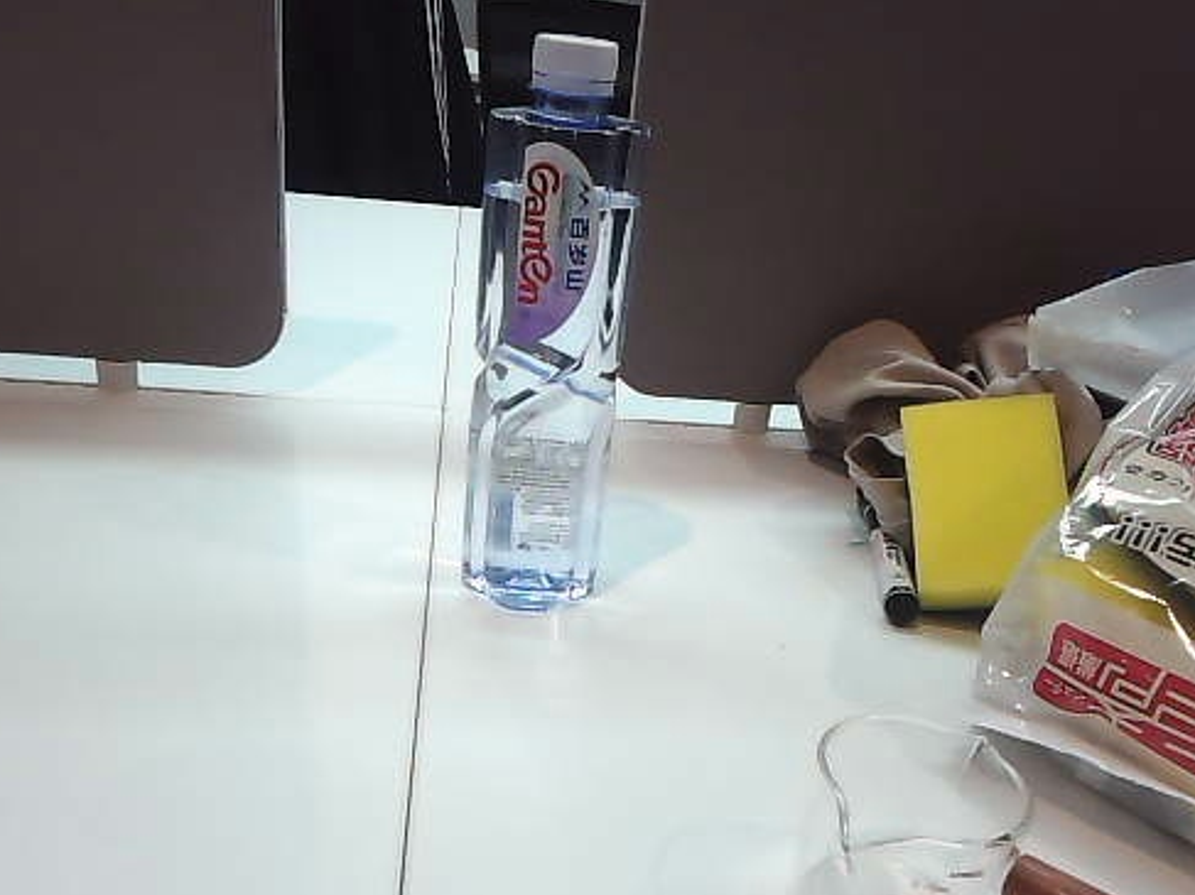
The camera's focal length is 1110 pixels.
A crop window is centered on the bottle near (558,155). To re-center it on the yellow sponge, which way should it slide, right or left?
Right.
If the yellow sponge slides right in the image, does the sideways gap between it and the bottle near (558,155) get smaller?
No.
